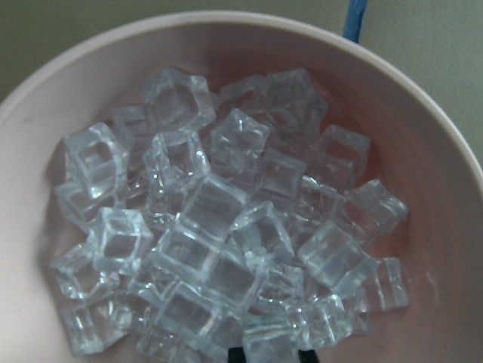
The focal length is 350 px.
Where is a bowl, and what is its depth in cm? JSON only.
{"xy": [421, 156], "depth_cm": 13.3}
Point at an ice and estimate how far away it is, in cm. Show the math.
Pixel: (98, 158)
Opposite edges: (85, 130), (110, 193)
Size in the image = sqrt((110 - 85)**2 + (193 - 130)**2) = 68 px
Actual size ~ 2.9 cm
Distance from the camera = focal length * actual size / size in the image = 350 * 2.9 / 68 = 14.9 cm
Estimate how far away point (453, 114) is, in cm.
20.8
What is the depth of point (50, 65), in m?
0.109
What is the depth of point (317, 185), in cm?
16.2
